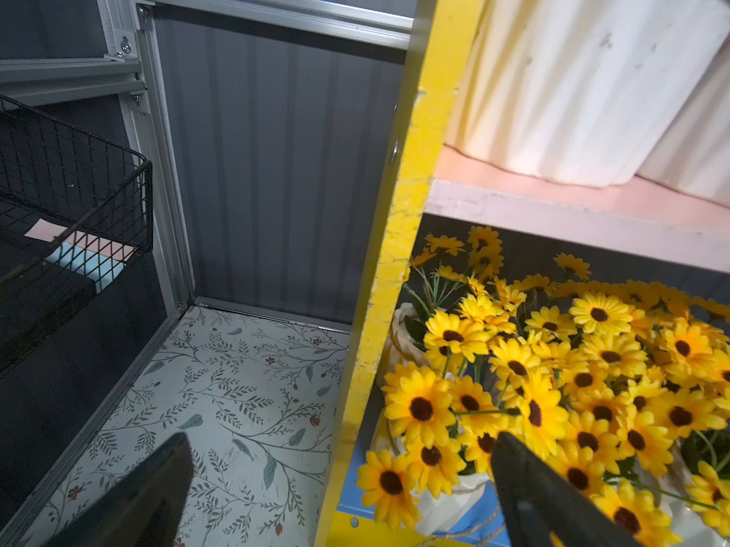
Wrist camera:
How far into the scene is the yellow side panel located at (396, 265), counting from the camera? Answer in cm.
Roughly 12.8 cm.
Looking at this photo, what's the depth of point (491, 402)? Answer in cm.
Roughly 19.6 cm.
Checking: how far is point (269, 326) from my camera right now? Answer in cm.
Roughly 57.4 cm.
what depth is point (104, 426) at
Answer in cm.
Roughly 38.3 cm.
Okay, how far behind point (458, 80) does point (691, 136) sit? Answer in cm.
Roughly 5.2 cm.
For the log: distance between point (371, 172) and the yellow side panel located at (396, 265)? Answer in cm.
Roughly 38.0 cm.
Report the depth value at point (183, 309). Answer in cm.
Roughly 58.0 cm.
